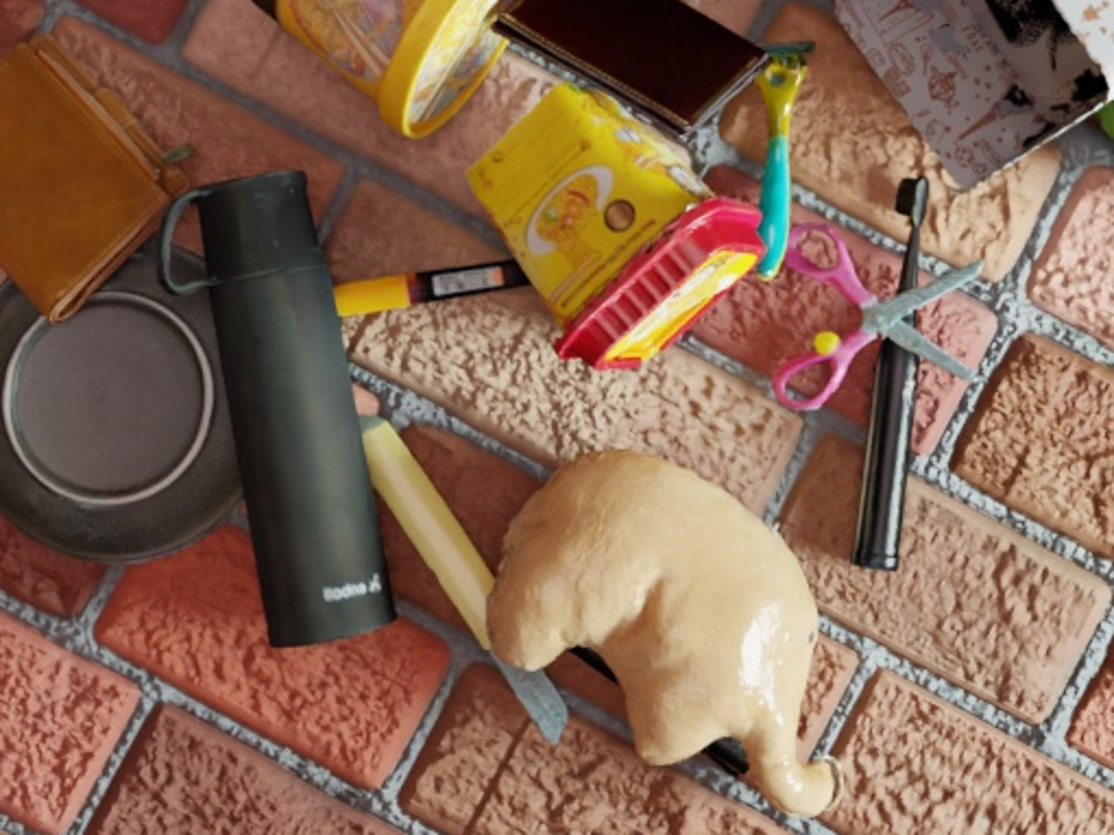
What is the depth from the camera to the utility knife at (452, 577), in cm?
107.2
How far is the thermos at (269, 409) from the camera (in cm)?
104.7
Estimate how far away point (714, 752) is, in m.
1.058
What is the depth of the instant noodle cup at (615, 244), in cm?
103.8
